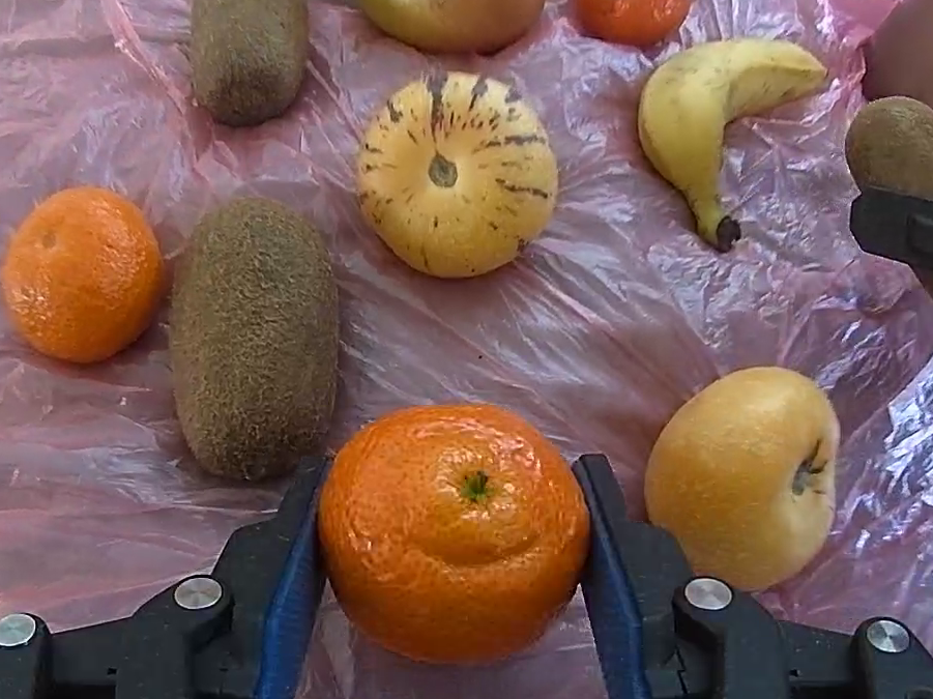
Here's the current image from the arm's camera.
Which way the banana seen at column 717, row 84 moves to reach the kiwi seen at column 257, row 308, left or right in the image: left.
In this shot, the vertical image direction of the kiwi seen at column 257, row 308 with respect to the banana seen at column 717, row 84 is down.
